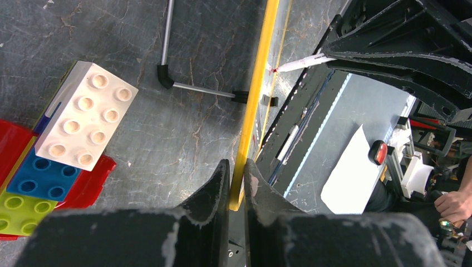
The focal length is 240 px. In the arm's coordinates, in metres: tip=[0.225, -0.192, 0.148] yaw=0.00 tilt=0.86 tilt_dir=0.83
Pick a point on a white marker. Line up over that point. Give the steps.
White marker: at (318, 58)
Spot straight below the gripper: (155, 121)
Gap right in the picture ≈ 0.130 m
Gap up in the picture ≈ 0.064 m
Picture right, in the arm's axes = (cos(yaw), sin(yaw)) = (cos(0.00), sin(0.00)) = (1.000, 0.000)
Picture up, in the arm's axes = (-sin(yaw), cos(yaw)) = (0.000, 1.000)
Move = gap right · picture right + gap up · picture up = 0.130 · (1.000, 0.000) + 0.064 · (0.000, 1.000) = (0.130, 0.064) m
New position = tip + move = (0.225, -0.192) + (0.130, 0.064) = (0.355, -0.128) m
Distance to move = √(0.130² + 0.064²) = 0.145 m
Lined up before the move (within 0.02 m)? 0.145 ≥ 0.02, so no
